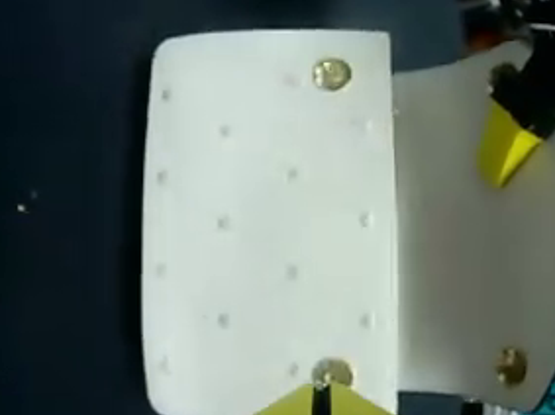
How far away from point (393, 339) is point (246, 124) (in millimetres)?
126

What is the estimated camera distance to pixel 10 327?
0.174 metres

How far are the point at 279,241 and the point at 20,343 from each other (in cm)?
14.6

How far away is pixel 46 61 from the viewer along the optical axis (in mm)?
198

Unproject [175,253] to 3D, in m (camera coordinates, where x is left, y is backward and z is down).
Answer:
(0.051, -0.201, 0.022)

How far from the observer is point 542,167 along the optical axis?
16.9 centimetres

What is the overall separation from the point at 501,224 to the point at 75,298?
225 mm

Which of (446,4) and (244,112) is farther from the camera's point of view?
(446,4)

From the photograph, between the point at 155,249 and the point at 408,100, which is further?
the point at 408,100

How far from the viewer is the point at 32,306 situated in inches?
7.26

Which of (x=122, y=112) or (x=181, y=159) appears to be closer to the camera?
(x=181, y=159)

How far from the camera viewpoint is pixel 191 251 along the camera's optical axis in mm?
200

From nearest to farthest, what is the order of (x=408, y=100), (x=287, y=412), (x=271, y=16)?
(x=287, y=412) → (x=408, y=100) → (x=271, y=16)

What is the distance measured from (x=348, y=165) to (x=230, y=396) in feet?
0.411

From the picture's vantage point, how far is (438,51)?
530mm

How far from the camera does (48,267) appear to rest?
0.633 ft

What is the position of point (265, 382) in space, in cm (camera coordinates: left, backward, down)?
(0.7, -18.5, 8.3)

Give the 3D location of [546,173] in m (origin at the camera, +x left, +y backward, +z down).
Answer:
(-0.126, -0.167, -0.018)

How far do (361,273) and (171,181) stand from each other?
0.104 meters

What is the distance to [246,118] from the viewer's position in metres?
0.205

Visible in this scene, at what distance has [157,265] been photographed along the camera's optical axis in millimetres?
202

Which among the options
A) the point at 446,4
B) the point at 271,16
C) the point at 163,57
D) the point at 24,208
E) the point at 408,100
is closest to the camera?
the point at 24,208

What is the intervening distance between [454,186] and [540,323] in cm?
8.8
